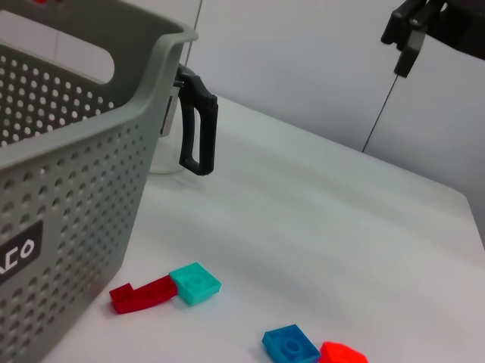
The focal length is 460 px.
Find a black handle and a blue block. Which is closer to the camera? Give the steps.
Black handle: at (194, 96), depth ≈ 49.3 cm
Blue block: at (289, 345), depth ≈ 34.1 cm
Depths: 34.1 < 49.3
Answer: blue block
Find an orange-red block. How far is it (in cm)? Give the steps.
Pixel: (334, 352)
Edge pixels: (320, 352), (359, 352)
Apparent span = 359 - 320 = 39 px
Actual span ≈ 3.0 cm
Distance from the camera = focal length · actual span / apparent span = 460 · 3.0 / 39 = 35.4 cm
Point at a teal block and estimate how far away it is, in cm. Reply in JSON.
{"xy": [198, 285], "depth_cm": 36.8}
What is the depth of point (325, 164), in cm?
75.0
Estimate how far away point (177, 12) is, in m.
0.86
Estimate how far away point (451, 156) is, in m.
0.85
